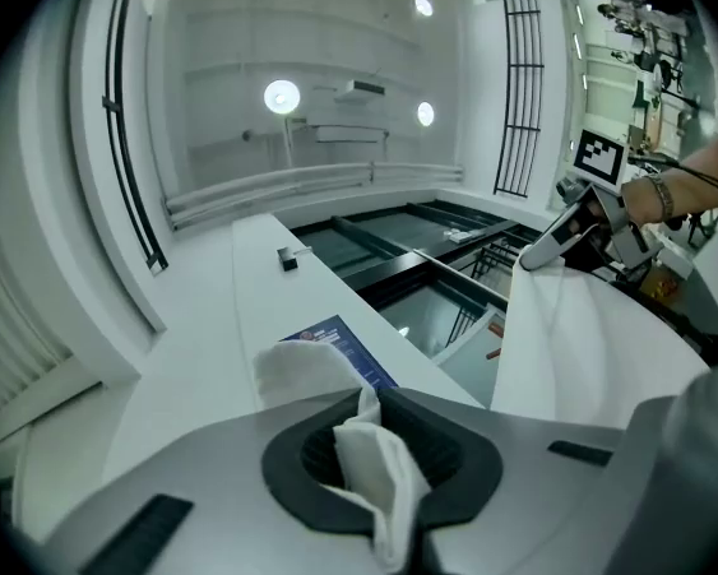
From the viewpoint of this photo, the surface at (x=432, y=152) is 13.6 ft away.
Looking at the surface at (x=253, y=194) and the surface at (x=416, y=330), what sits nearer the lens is the surface at (x=416, y=330).
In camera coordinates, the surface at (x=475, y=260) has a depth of 6.1 ft.
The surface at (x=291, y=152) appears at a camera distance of 9.9 ft.
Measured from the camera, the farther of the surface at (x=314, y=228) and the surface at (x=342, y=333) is the surface at (x=314, y=228).
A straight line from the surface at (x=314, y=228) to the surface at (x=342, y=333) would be 8.7 ft long.
